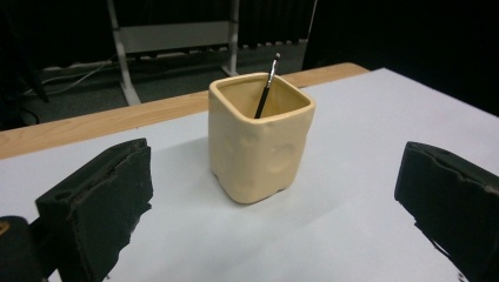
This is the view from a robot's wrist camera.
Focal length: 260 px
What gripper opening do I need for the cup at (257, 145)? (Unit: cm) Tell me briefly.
The cup at (257, 145): about 9.8 cm.
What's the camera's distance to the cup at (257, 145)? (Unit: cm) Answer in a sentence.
Its depth is about 21.6 cm.
